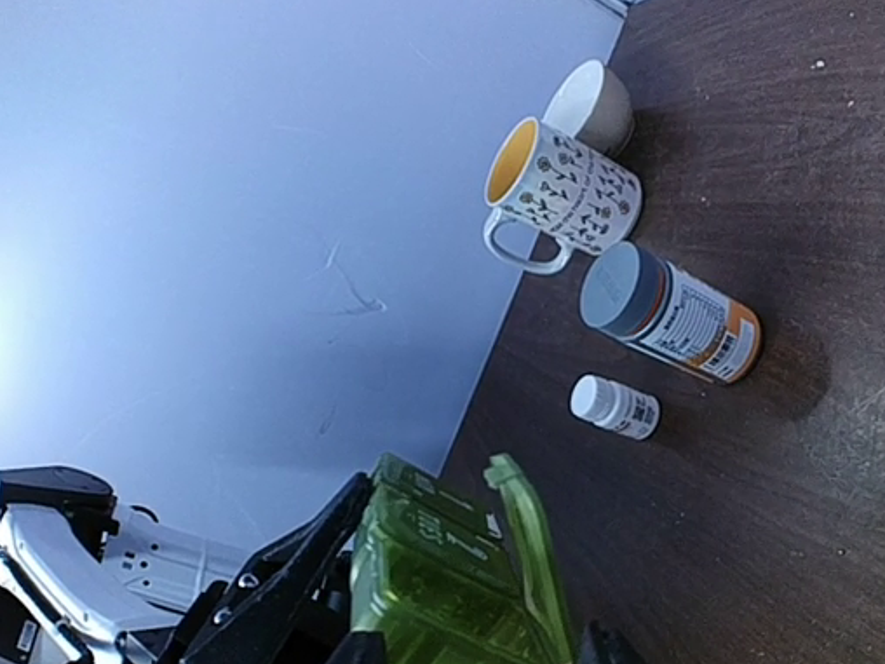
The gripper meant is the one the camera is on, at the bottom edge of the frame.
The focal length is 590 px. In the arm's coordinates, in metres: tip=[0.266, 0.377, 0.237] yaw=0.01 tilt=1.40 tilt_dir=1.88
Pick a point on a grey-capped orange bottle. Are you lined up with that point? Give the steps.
Grey-capped orange bottle: at (638, 297)
Spot straight below the gripper: (509, 661)
Gap right in the picture ~ -0.033 m (as if seen from straight overhead; perspective puts the point's pixel right of the landing spot)
Gap up in the picture ~ 0.202 m
Picture right, in the arm's axes = (cos(yaw), sin(yaw)) = (cos(0.01), sin(0.01)) = (1.000, 0.010)
Picture up, in the arm's axes = (-sin(yaw), cos(yaw)) = (-0.010, 1.000)
Move = gap right * picture right + gap up * picture up = -0.033 * (1.000, 0.010) + 0.202 * (-0.010, 1.000) = (-0.035, 0.202) m
New position = tip + move = (0.266, 0.377) + (-0.035, 0.202) = (0.231, 0.579) m
Distance to move = sqrt((-0.035)**2 + 0.202**2) = 0.205 m
Lined up (within 0.02 m)? 0.205 >= 0.02, so no
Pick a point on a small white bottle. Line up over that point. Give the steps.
Small white bottle: at (608, 405)
Spot straight below the gripper: (509, 661)
Gap right in the picture ~ -0.124 m (as if seen from straight overhead; perspective puts the point's pixel right of the landing spot)
Gap up in the picture ~ 0.222 m
Picture right, in the arm's axes = (cos(yaw), sin(yaw)) = (cos(0.01), sin(0.01)) = (1.000, 0.010)
Picture up, in the arm's axes = (-sin(yaw), cos(yaw)) = (-0.010, 1.000)
Move = gap right * picture right + gap up * picture up = -0.124 * (1.000, 0.010) + 0.222 * (-0.010, 1.000) = (-0.126, 0.221) m
New position = tip + move = (0.266, 0.377) + (-0.126, 0.221) = (0.140, 0.598) m
Distance to move = sqrt((-0.126)**2 + 0.221**2) = 0.254 m
Lined up before moving (within 0.02 m)? 0.254 >= 0.02, so no
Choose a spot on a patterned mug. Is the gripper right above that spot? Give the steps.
Patterned mug: at (549, 183)
Spot straight below the gripper: (509, 661)
Gap right in the picture ~ -0.080 m (as if seen from straight overhead; perspective puts the point's pixel right of the landing spot)
Gap up in the picture ~ 0.401 m
Picture right, in the arm's axes = (cos(yaw), sin(yaw)) = (cos(0.01), sin(0.01)) = (1.000, 0.010)
Picture up, in the arm's axes = (-sin(yaw), cos(yaw)) = (-0.010, 1.000)
Move = gap right * picture right + gap up * picture up = -0.080 * (1.000, 0.010) + 0.401 * (-0.010, 1.000) = (-0.084, 0.400) m
New position = tip + move = (0.266, 0.377) + (-0.084, 0.400) = (0.182, 0.777) m
Distance to move = sqrt((-0.084)**2 + 0.400**2) = 0.409 m
Lined up (within 0.02 m)? 0.409 >= 0.02, so no
